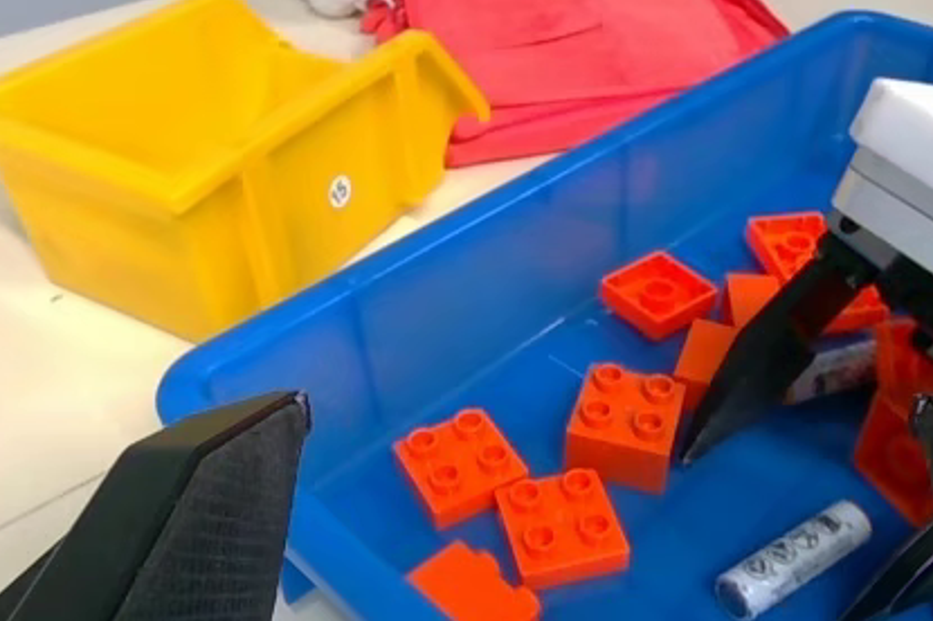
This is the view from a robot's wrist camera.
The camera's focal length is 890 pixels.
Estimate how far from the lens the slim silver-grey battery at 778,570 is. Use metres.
Measured from the camera, the slim silver-grey battery at 778,570 is 0.227 m away.
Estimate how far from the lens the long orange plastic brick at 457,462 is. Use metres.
Measured from the camera, the long orange plastic brick at 457,462 is 0.254 m away.
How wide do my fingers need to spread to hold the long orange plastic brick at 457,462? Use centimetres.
The long orange plastic brick at 457,462 measures 2.8 cm across.
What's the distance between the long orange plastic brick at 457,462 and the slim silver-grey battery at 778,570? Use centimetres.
Measured in 3D, the distance from the long orange plastic brick at 457,462 to the slim silver-grey battery at 778,570 is 9.2 cm.
